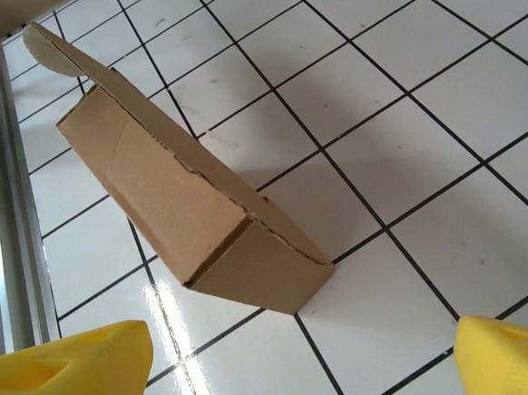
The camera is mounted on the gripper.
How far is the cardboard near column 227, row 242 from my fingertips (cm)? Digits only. 7.2
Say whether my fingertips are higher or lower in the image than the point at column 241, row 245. lower
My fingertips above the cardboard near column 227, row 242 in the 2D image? no
